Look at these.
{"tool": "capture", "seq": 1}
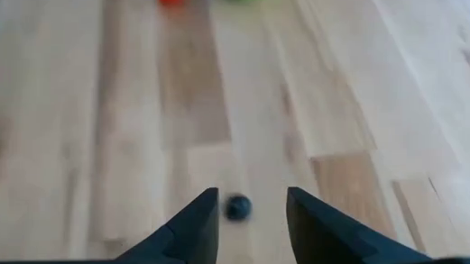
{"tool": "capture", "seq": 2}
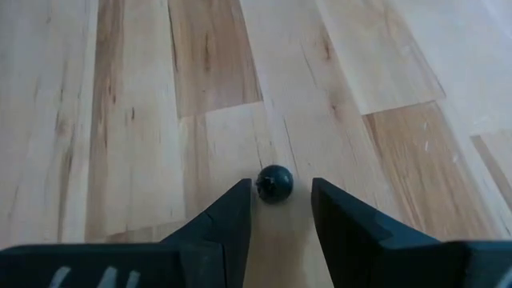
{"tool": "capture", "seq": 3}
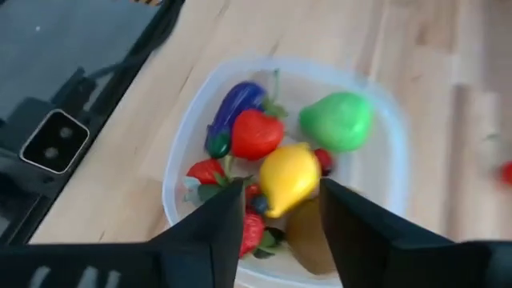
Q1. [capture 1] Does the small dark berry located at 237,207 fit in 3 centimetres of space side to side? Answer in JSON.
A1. {"result": true}

